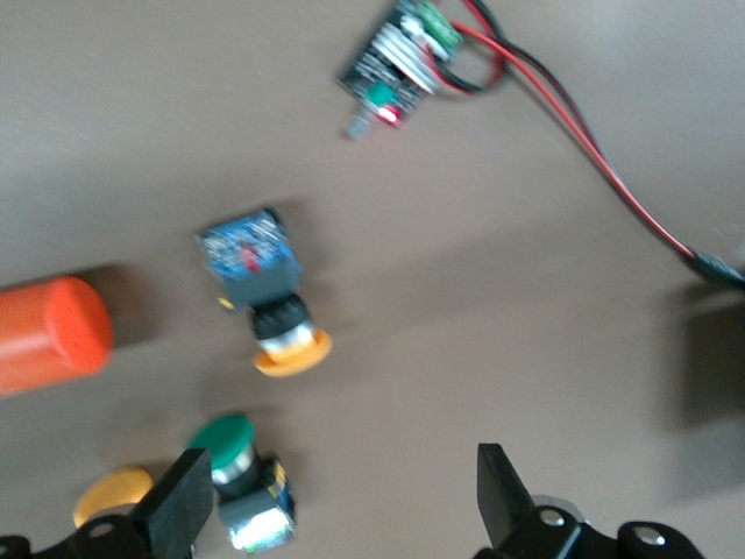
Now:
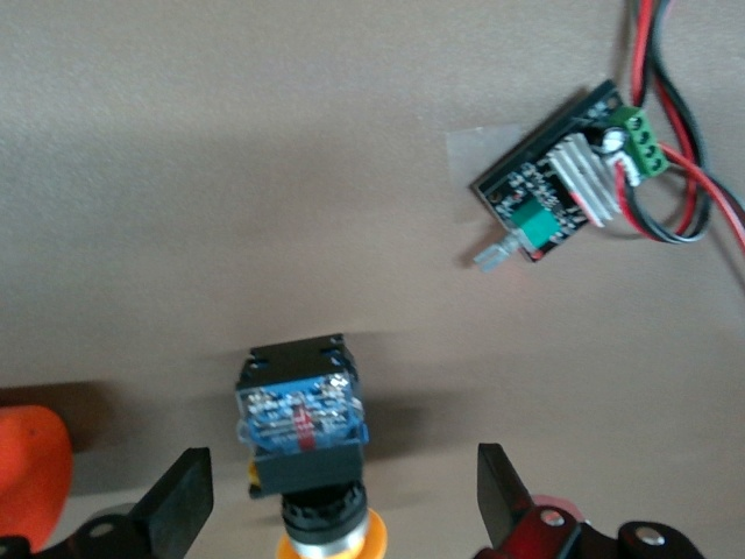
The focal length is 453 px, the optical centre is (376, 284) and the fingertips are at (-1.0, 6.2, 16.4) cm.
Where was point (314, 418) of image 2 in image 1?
[256, 250]
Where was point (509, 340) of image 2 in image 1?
[394, 191]
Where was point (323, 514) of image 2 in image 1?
[271, 315]
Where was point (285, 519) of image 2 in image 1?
[254, 331]
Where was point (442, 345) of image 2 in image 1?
[344, 200]
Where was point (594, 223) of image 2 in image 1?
[426, 91]
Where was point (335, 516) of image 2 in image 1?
[283, 318]
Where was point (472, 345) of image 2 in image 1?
[366, 198]
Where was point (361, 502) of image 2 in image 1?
[302, 311]
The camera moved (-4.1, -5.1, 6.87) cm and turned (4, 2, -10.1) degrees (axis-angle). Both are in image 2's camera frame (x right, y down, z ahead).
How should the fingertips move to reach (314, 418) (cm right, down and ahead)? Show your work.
Same point in image 1: (256, 250)
Lens distortion: small
Corrected for the turn = (256, 250) rotated by (-4, -2, 10.1) degrees = (245, 259)
Parallax in y = 259 − 418 = -159 px
Pixels from centre = 259 − 284 = -25 px
Depth = (focal length × move down − pixels from centre × move ahead) / parallax = (453 × (-5.1) − (-25) × 6.87) / (-159) = (-2310.3 − (-171.75)) / (-159) = -2138.55 / (-159) = 13.5 cm
Right of the camera = (x − centre x) × depth / focal length = (314 − 376) × 13.5 / 453 = -1.8 cm
Down from the camera = (y − centre y) × depth / focal length = (418 − 284) × 13.5 / 453 = 4.0 cm
From the fingertips = (right, down, depth) − fingertips = (-1.8, 4.0, 13.5) − (-1.0, 6.2, 16.4) = (-0.8, -2.2, -2.9) cm
Between the fingers? no
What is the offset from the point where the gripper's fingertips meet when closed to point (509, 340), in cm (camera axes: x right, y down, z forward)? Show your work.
Same point in image 1: (394, 191)
Lens distortion: small
Corrected for the turn = (394, 191) rotated by (-4, -2, 10.1) degrees = (391, 227)
Parallax in x = 391 − 509 = -118 px
Pixels from centre = 391 − 376 = 15 px
Depth = (focal length × move right − pixels from centre × move ahead) / parallax = (453 × (-4.1) − 15 × 6.87) / (-118) = (-1857.3 − 103.05) / (-118) = -1960.35 / (-118) = 16.6 cm
Right of the camera = (x − centre x) × depth / focal length = (509 − 376) × 16.6 / 453 = 4.9 cm
Down from the camera = (y − centre y) × depth / focal length = (340 − 284) × 16.6 / 453 = 2.1 cm
From the fingertips = (right, down, depth) − fingertips = (4.9, 2.1, 16.6) − (-1.0, 6.2, 16.4) = (5.9, -4.1, 0.2) cm
Between the fingers? no
